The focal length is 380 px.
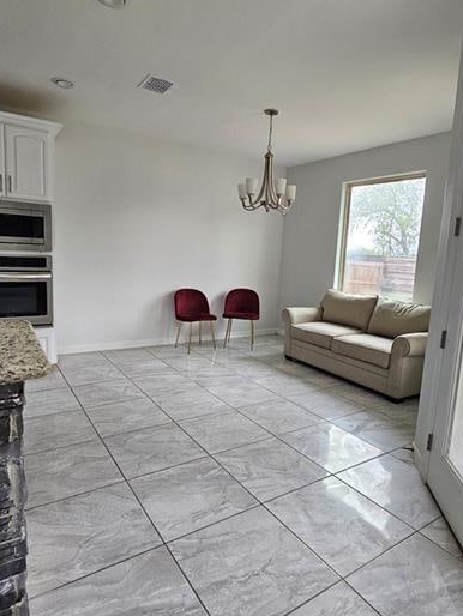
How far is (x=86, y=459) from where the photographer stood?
2.35m

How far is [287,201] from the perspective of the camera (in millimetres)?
3829

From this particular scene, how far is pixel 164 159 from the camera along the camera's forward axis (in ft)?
15.7

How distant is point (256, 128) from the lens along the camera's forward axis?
4111 mm

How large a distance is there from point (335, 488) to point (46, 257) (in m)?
3.14

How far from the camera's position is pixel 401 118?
3.58 meters

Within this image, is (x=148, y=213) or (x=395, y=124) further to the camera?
(x=148, y=213)

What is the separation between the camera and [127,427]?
278 cm

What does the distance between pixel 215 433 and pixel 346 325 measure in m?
2.41

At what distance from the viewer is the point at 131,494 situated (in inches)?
80.3

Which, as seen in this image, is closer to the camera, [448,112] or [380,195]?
[448,112]

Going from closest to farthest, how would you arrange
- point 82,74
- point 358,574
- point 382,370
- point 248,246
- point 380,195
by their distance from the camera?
point 358,574 < point 82,74 < point 382,370 < point 380,195 < point 248,246

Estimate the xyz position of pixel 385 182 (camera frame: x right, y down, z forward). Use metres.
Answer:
(1.87, -1.53, 4.60)

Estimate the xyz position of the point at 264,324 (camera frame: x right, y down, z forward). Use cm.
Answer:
(53, 25, 608)

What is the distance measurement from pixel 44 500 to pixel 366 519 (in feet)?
5.27

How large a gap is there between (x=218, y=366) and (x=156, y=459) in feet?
6.56

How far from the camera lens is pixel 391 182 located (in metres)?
4.53

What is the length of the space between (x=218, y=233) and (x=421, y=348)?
3064 millimetres

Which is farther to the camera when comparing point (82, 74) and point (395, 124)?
point (395, 124)

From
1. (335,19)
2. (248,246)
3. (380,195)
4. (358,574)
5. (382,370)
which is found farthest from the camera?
(248,246)

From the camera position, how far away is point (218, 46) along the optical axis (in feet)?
8.12

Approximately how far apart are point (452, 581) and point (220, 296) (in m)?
4.31

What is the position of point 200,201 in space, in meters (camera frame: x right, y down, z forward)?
(-0.41, -1.42, 5.12)
